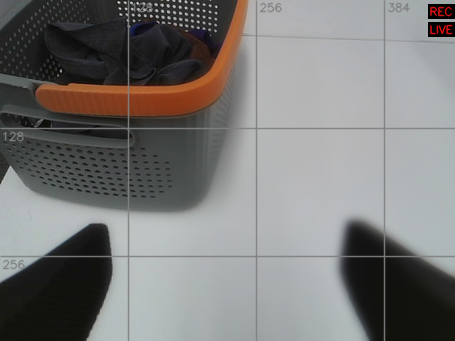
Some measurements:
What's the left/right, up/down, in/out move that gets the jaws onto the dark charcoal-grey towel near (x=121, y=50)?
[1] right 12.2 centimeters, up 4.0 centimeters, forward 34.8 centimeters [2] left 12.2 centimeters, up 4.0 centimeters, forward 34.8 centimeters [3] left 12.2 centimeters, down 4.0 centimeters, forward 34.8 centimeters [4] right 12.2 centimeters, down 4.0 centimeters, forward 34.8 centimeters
[2] left 12.2 centimeters, up 4.0 centimeters, forward 34.8 centimeters
